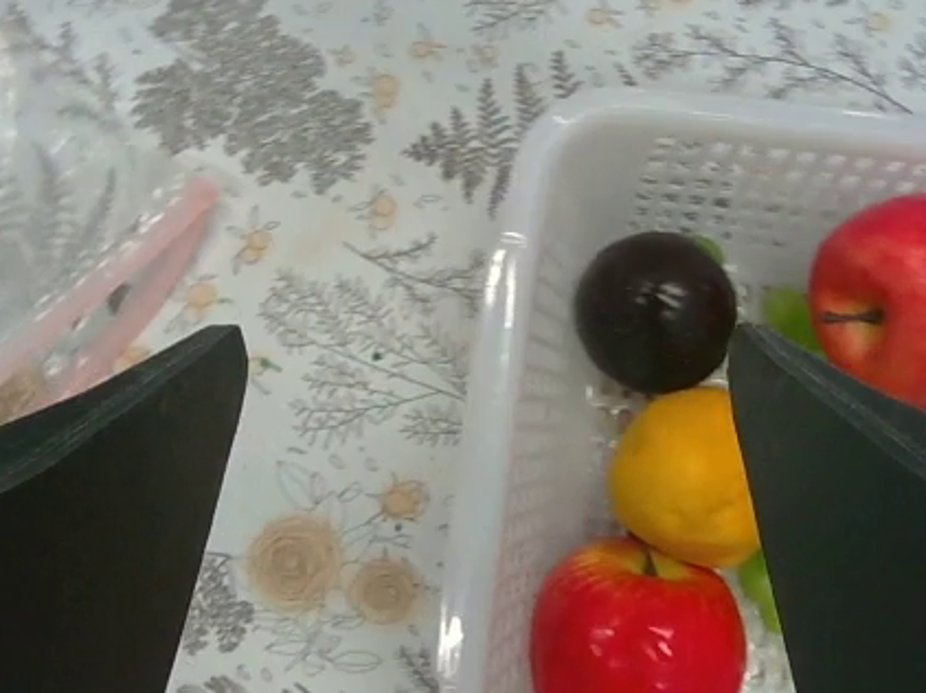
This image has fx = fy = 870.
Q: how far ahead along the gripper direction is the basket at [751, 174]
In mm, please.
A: 143mm.
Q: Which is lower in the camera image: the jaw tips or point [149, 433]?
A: Point [149, 433].
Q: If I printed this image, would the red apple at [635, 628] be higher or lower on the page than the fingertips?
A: Lower.
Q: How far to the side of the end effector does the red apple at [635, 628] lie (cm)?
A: Right 5cm.
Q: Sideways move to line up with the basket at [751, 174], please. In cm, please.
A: Right 10cm.
